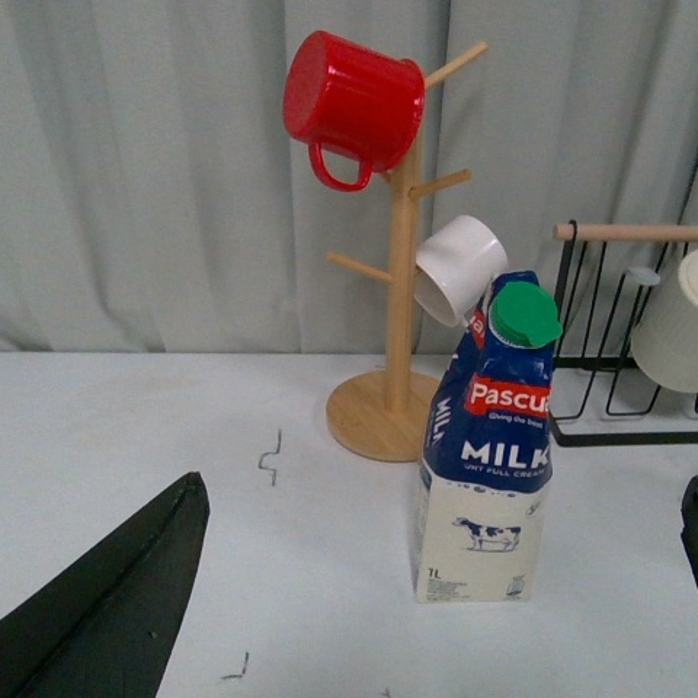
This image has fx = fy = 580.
1. gripper has to go right for the cup at pixel [354, 101]? (Y/N)
N
2. What is the depth gap between the gripper fingertips and the cup at pixel [354, 101], along the approach direction only in metres? A rough figure will do.
0.30
3. In the wrist image, what vertical offset does the cup at pixel [354, 101] have from the end effector's pointing axis in metres? A rough figure will do. Positive means down.
-0.03
